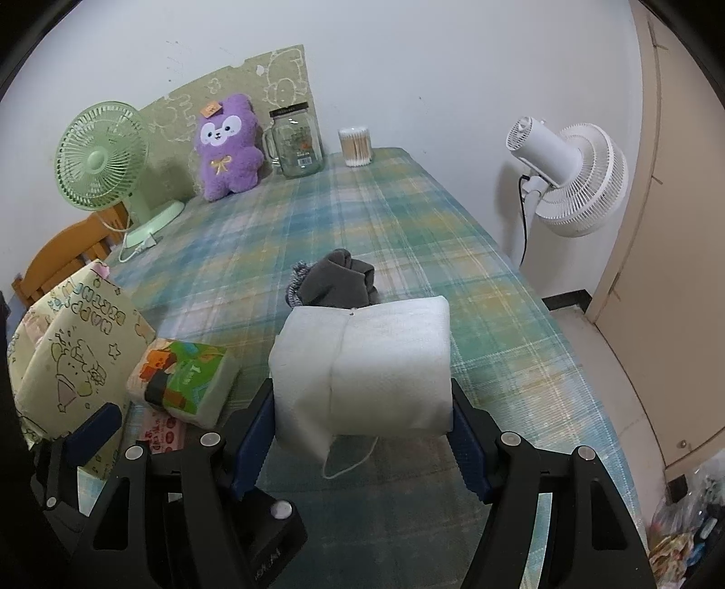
Of the two, the surface at x=206, y=271 and the surface at x=148, y=425, the farther is the surface at x=206, y=271.
The camera is separated from the surface at x=242, y=452 by 0.069 meters.
The actual distance between the surface at x=378, y=102 and the surface at x=183, y=255 is close to 0.486 meters.
The depth of the surface at x=280, y=112 is 0.374 meters.
The surface at x=378, y=102 appears at a camera distance of 0.471 meters.
The scene depth at the surface at x=183, y=255 is 0.328 meters.
